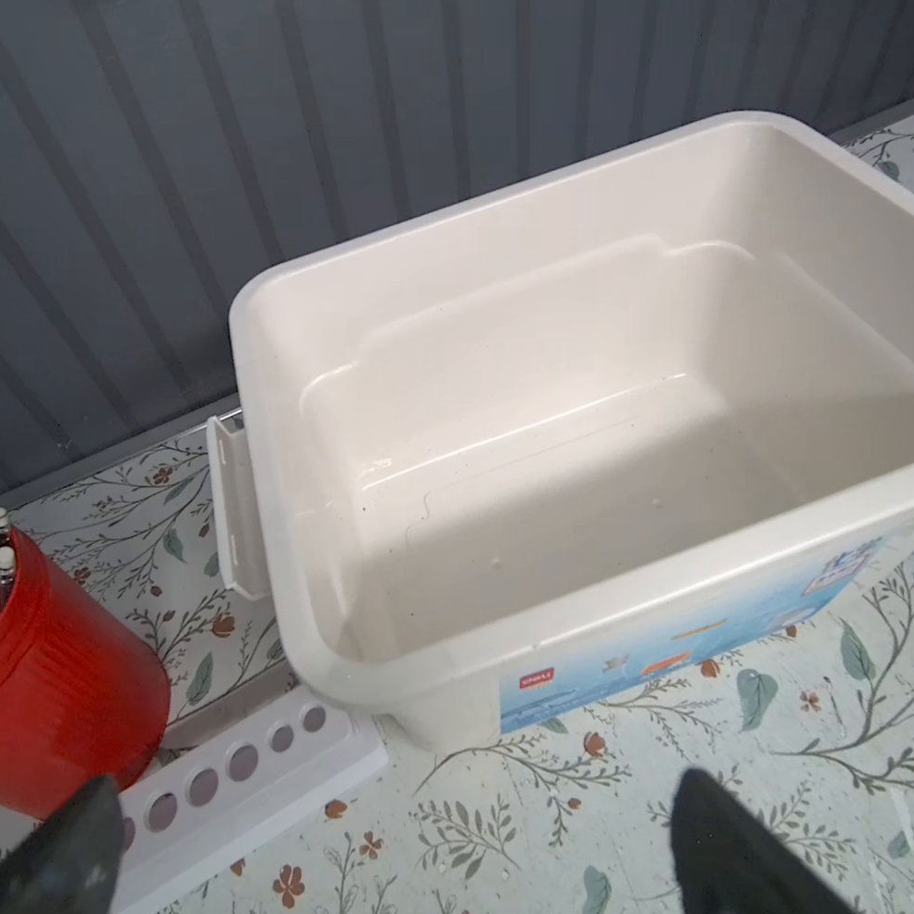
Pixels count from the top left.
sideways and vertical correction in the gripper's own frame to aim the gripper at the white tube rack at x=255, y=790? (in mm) Shift 65 mm to the left and 187 mm down.
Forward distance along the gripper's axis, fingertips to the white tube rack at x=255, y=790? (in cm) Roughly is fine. Approx. 14 cm.
